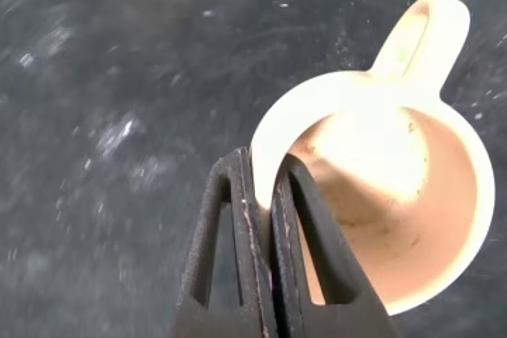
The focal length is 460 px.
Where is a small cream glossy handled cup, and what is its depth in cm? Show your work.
Pixel: (390, 149)
Opposite edges: (254, 178), (481, 143)
Size in pixels = √((481 − 254)² + (178 − 143)²) = 230 px
Physical size ≈ 5.3 cm
Depth = focal length × physical size / size in pixels = 460 × 5.3 / 230 = 10.6 cm
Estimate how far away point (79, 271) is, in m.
0.159
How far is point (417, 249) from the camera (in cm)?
10.9
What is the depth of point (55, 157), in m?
0.147
